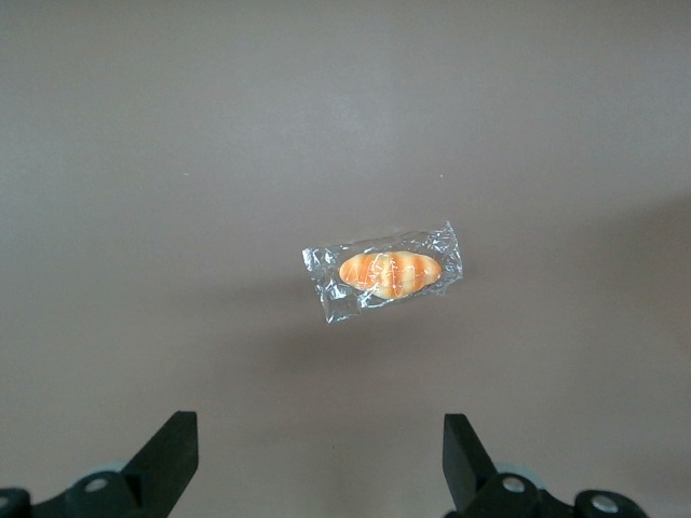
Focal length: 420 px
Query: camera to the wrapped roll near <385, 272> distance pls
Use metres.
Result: 0.552
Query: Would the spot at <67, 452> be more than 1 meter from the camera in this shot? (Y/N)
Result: N
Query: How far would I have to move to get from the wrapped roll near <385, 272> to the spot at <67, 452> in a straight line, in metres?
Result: 0.546
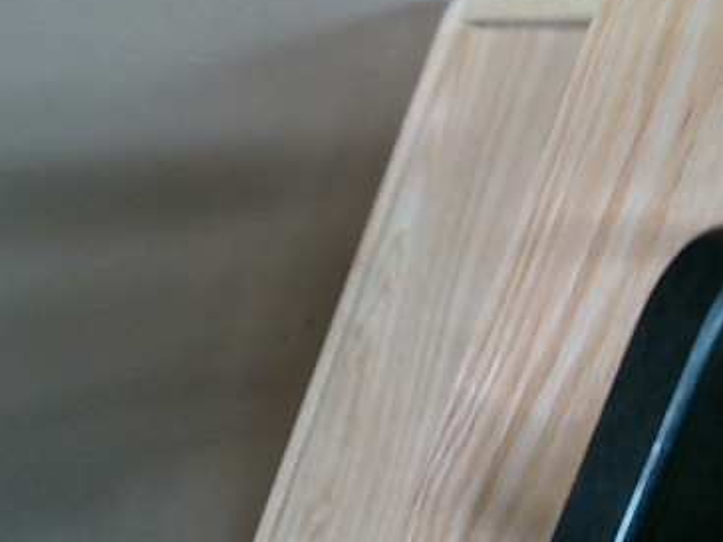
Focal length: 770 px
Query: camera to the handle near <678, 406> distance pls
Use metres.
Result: 0.108
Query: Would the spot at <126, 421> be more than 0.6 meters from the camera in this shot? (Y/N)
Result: N
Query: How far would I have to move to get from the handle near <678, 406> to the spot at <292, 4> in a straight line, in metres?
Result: 0.272
